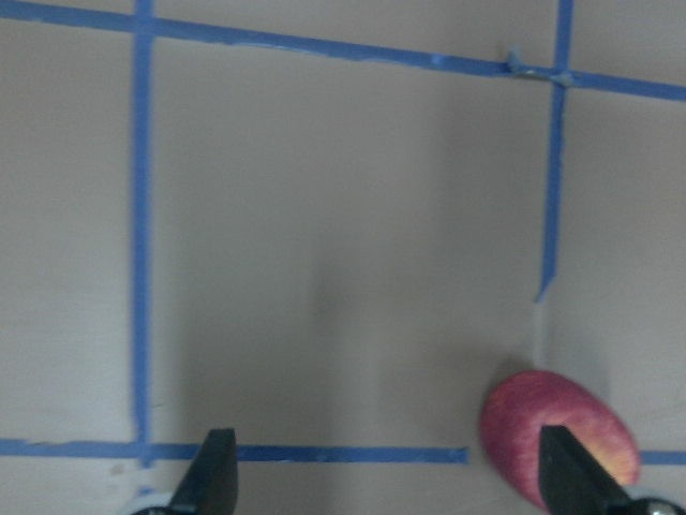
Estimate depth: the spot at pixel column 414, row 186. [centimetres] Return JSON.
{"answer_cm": 29.6}
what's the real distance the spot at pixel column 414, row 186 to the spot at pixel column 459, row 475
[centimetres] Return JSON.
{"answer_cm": 18.2}
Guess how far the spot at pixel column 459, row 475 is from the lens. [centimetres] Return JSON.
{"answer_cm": 31.0}
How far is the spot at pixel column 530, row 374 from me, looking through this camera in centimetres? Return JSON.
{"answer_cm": 30.2}
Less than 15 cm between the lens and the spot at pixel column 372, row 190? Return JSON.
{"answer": false}
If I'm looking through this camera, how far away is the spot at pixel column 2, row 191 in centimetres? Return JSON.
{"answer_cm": 26.8}
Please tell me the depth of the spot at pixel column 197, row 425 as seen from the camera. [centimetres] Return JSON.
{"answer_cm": 28.9}
